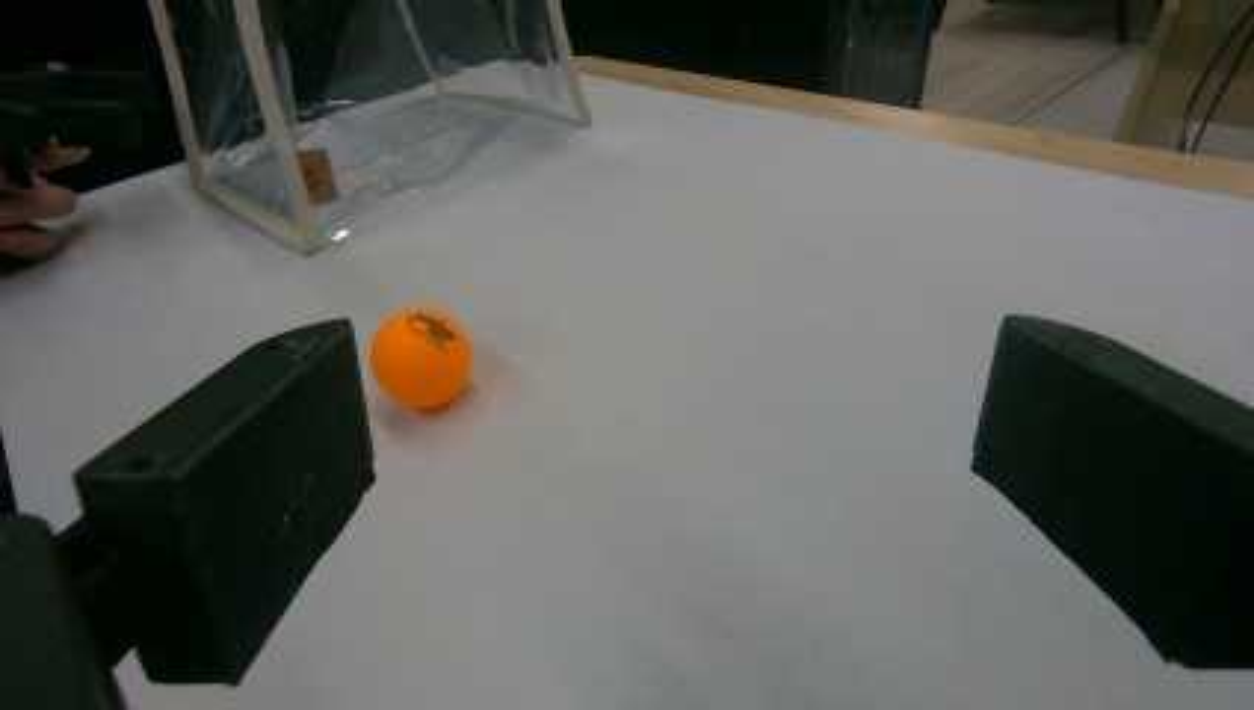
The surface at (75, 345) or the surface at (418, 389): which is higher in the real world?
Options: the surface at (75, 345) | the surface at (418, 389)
the surface at (418, 389)

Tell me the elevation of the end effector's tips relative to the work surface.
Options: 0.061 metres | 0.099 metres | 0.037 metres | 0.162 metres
0.099 metres

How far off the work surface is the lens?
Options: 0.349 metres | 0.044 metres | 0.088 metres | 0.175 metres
0.175 metres

